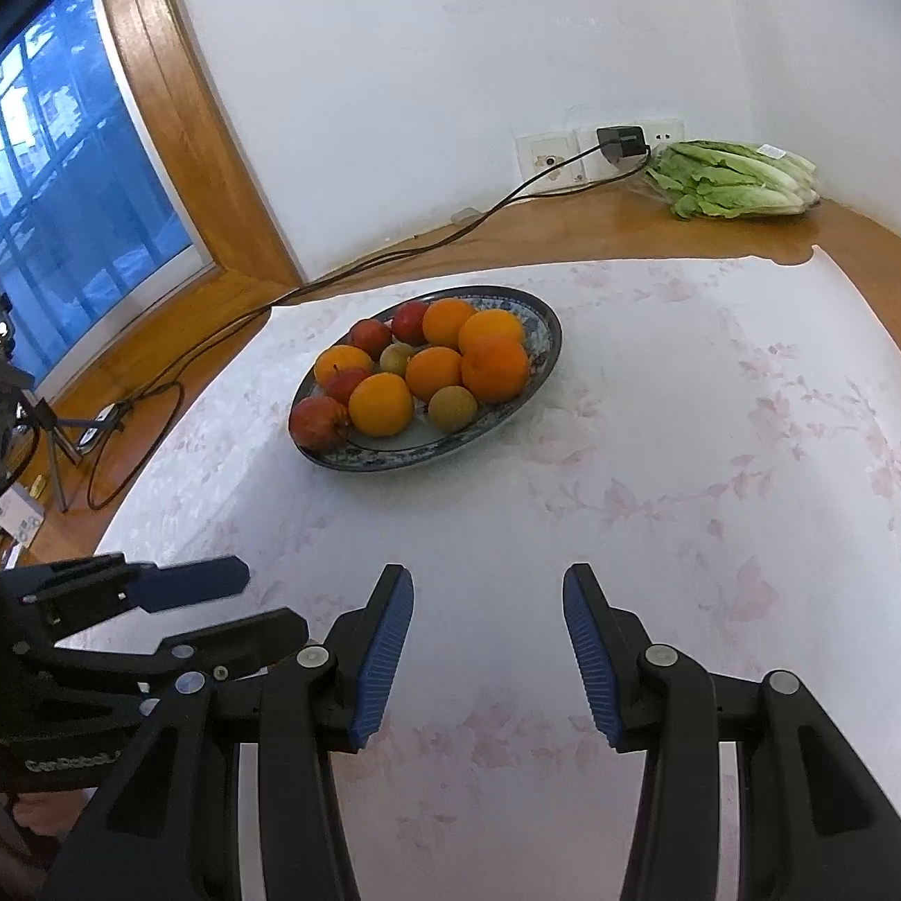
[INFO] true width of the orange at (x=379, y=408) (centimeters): 3
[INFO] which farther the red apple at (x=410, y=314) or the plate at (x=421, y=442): red apple
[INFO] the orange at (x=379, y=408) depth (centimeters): 21
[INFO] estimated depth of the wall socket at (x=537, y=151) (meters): 0.46
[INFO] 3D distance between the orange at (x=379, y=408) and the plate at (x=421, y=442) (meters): 0.03
